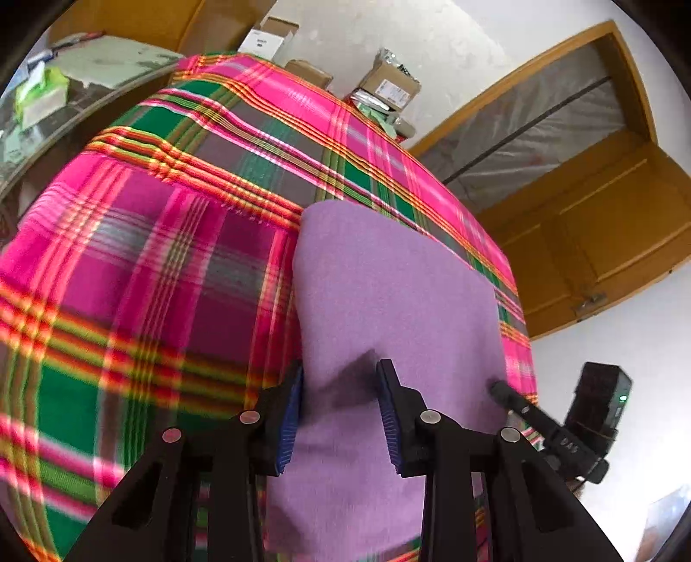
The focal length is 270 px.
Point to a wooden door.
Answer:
(605, 225)

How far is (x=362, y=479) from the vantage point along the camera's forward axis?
10.6 cm

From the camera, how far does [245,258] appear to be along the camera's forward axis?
0.16 m

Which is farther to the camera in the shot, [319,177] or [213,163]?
[319,177]

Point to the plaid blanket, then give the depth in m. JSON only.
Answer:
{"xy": [143, 260], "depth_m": 0.115}

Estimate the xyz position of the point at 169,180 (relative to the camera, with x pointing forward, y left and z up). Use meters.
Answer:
(0.137, 0.116, 0.077)

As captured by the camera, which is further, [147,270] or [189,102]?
[189,102]

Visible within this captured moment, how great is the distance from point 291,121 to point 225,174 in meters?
0.13

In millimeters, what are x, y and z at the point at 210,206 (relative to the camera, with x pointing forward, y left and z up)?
(152, 88, 59)

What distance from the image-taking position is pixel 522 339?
18.65 inches

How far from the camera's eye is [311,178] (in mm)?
227

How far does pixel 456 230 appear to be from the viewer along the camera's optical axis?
419 millimetres

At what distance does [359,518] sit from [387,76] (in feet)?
3.86

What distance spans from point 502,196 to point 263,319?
1.98 metres

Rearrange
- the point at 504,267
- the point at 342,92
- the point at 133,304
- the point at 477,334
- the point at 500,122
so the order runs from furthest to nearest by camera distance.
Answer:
the point at 500,122 → the point at 342,92 → the point at 504,267 → the point at 477,334 → the point at 133,304

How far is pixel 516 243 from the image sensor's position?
4.389 ft

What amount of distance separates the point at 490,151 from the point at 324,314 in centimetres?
174.8

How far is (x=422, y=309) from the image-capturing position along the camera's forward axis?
0.17 metres

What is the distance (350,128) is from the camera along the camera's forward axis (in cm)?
32.6
